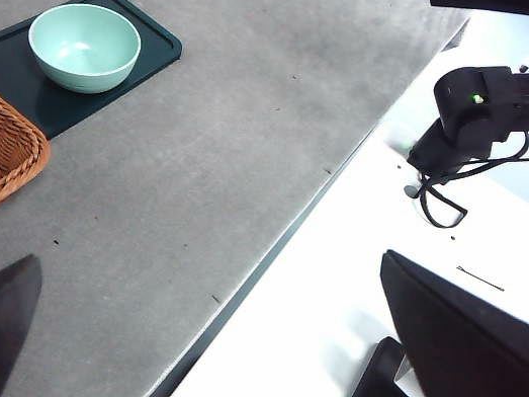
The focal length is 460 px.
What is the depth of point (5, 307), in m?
0.103
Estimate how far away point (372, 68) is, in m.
0.713
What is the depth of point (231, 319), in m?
0.429
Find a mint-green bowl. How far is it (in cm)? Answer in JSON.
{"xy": [85, 47], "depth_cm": 58.1}
